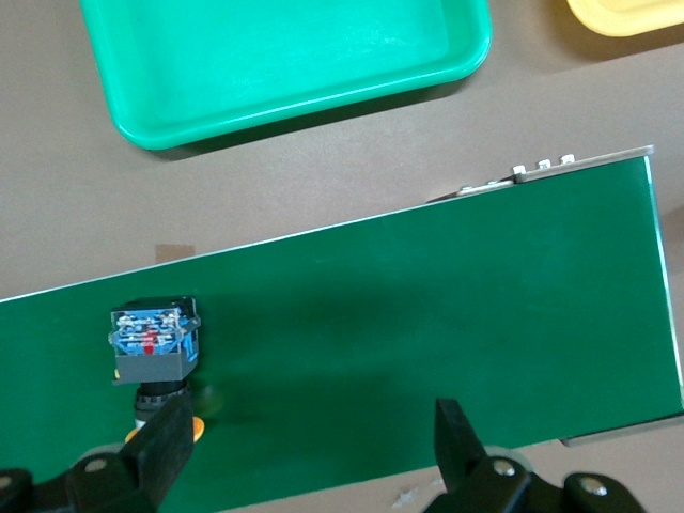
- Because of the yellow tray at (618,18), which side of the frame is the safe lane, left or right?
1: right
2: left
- 2
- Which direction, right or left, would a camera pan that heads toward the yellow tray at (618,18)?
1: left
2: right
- 2
